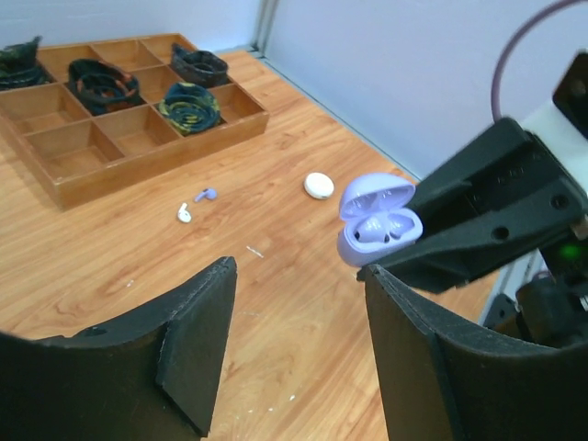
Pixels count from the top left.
1. To slide the white earbud @ x=185, y=216 away from the centre of the photo, which side of it should I push, left or right?
[A] right
[B] left
[A] right
2. To approach the white earbud @ x=185, y=216 from its side facing toward the gripper, should you come in from the right or left, in the camera's view?
[A] left
[B] right
[B] right
